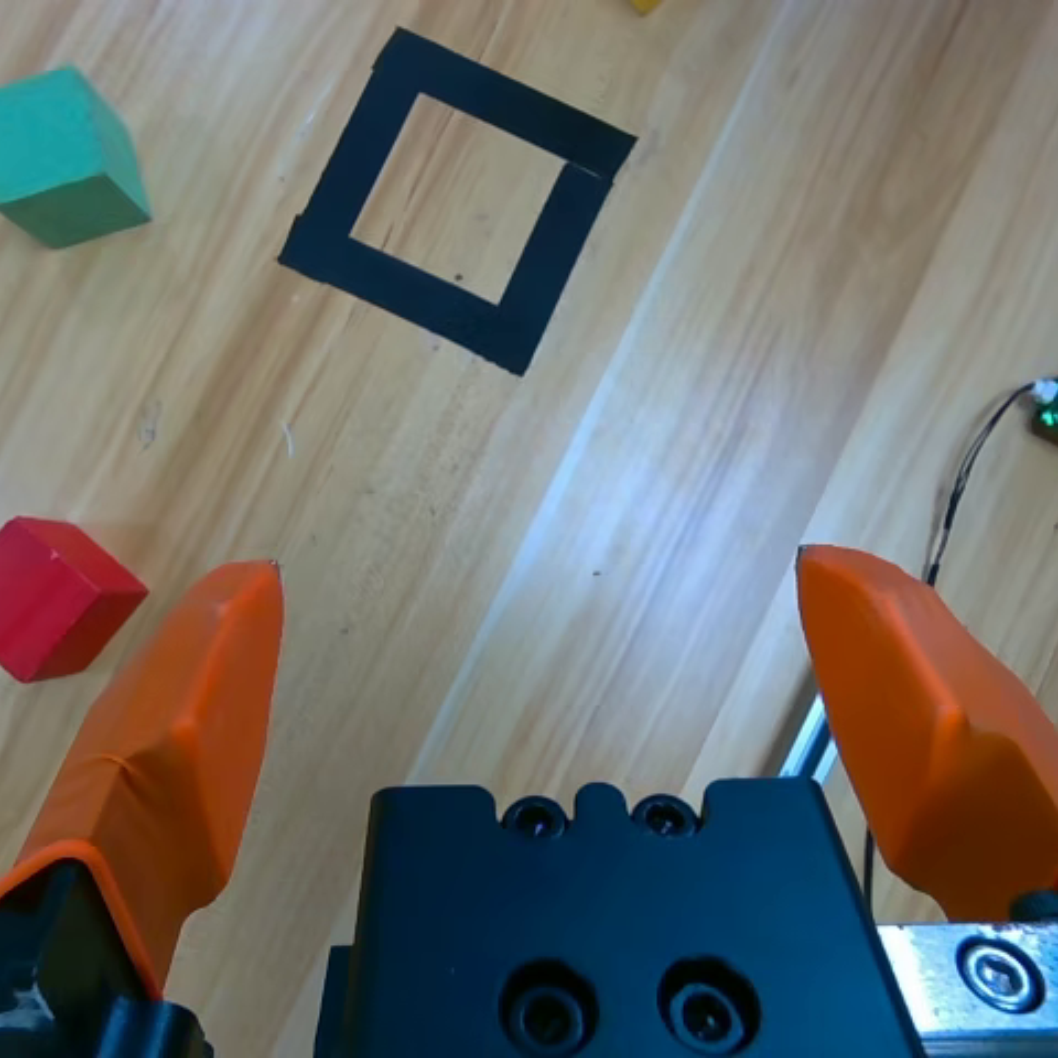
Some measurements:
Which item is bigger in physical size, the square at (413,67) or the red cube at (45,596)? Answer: the square
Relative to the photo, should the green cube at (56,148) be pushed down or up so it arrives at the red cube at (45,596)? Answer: down
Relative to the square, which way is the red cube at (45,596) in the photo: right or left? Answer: left
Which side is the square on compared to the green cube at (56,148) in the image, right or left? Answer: right
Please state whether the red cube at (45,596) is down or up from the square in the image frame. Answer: down
